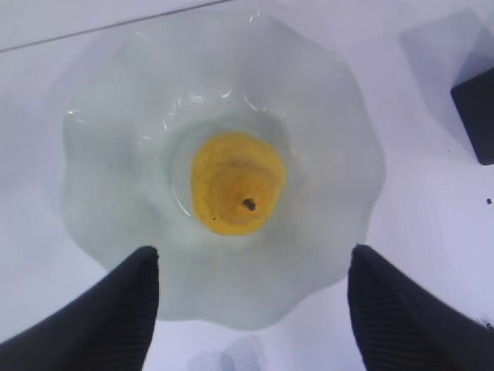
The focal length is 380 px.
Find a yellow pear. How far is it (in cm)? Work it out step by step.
Position in the image: (238, 193)
Edge pixels: (211, 230), (257, 138)
Apparent size = √((257 - 211)² + (230 - 138)²) = 103 px
Physical size ≈ 8.1 cm
Depth = focal length · physical size / apparent size = 380 · 8.1 / 103 = 29.9 cm
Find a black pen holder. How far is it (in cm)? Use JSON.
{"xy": [478, 117], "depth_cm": 30.4}
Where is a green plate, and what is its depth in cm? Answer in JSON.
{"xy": [108, 154], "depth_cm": 28.4}
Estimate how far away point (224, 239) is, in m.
0.296
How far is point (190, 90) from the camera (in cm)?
29.6
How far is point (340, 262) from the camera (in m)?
0.304
